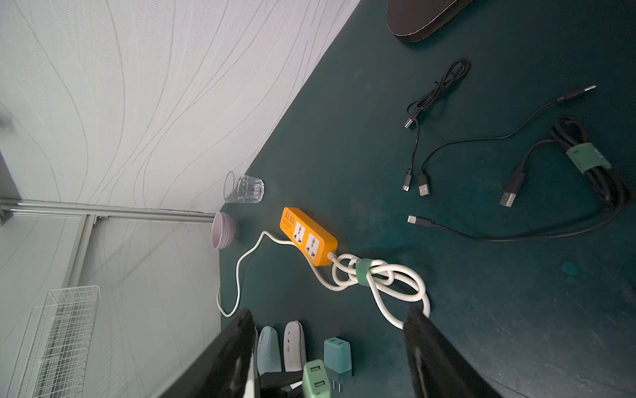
Now determine: the pale blue mouse at pixel <269, 350> or the teal charger at pixel <337, 355>, which is farther from the camera? Answer: The pale blue mouse
What's the depth of the grey mouse at pixel <295, 345> in this frame? Answer: 428 mm
How far would I have to move to get from the grey mouse at pixel <295, 345> to the pale blue mouse at pixel <269, 350> in a straight line? Answer: 99 mm
What is the Euclidean distance between the spot at <569, 87> and the teal charger at pixel <337, 355>? Answer: 401 mm
Is it more than 1100 mm from the camera to the spot at <299, 314>? Reply YES or NO. Answer: NO
Check which of the spot at <96, 155> and the spot at <569, 87> is farther from the camera. Answer: The spot at <96, 155>
